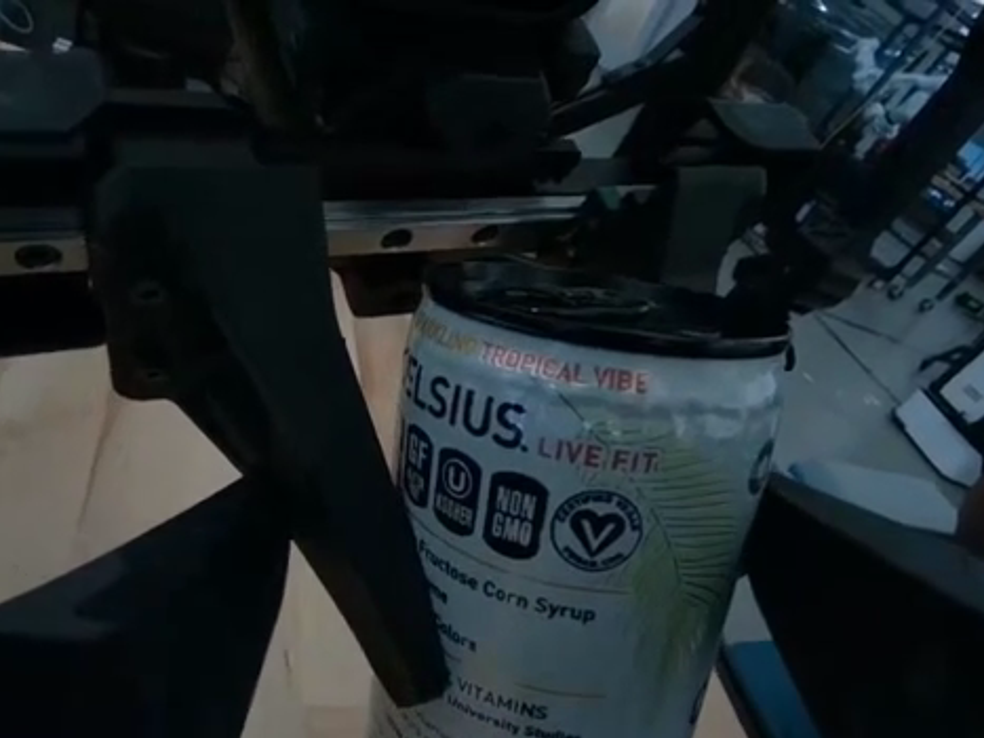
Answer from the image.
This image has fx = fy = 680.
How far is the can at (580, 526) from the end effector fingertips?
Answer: Approximately 0.026 metres
